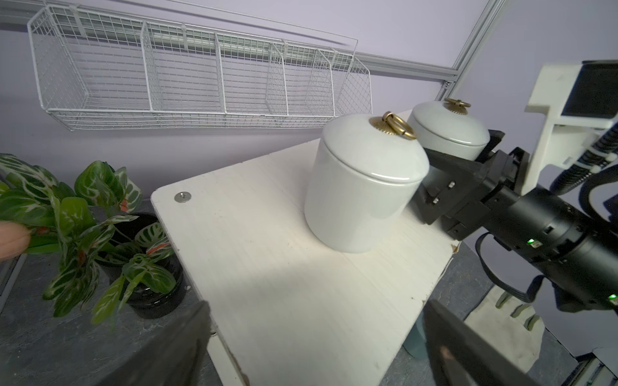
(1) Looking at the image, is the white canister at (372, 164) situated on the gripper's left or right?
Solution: right
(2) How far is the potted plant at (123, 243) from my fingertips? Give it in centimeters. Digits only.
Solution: 38.7
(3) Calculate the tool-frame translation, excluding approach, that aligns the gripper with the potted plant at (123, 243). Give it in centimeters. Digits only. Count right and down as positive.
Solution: (-29.7, 13.6)
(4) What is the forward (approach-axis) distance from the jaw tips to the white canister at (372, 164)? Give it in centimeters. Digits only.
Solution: 5.5
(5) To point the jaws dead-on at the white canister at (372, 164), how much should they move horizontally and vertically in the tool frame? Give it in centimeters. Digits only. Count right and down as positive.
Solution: (3.5, -4.4)
